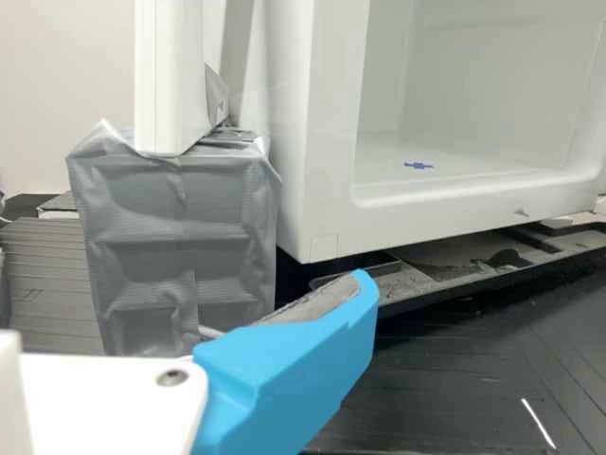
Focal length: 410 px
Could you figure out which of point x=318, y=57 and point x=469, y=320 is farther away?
point x=469, y=320
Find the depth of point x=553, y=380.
21.7 cm
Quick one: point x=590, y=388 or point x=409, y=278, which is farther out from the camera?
point x=409, y=278
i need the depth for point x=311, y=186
22.8 cm
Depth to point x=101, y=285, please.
19.7 cm
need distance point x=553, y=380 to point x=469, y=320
5.8 cm
